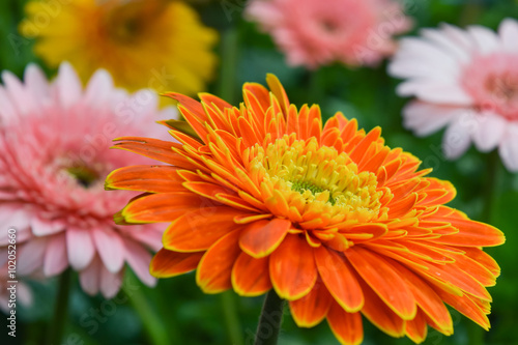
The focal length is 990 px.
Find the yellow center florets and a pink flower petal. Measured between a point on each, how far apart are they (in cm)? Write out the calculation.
Yellow center florets: at (317, 179), depth ≈ 27.2 cm
Pink flower petal: at (428, 117), depth ≈ 36.1 cm
Gap in the image plane ≈ 5.0 cm
Depth gap = 36.1 − 27.2 = 8.9 cm
Total distance = √(gap in the image plane² + depth gap²) = √(5.0² + 8.9²) = 10.2 cm
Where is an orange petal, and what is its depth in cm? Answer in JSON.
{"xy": [200, 229], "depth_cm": 23.3}
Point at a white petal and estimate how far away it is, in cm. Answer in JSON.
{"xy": [435, 92], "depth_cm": 35.7}
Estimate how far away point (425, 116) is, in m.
0.362
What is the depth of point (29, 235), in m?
0.281
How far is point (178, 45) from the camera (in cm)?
46.1
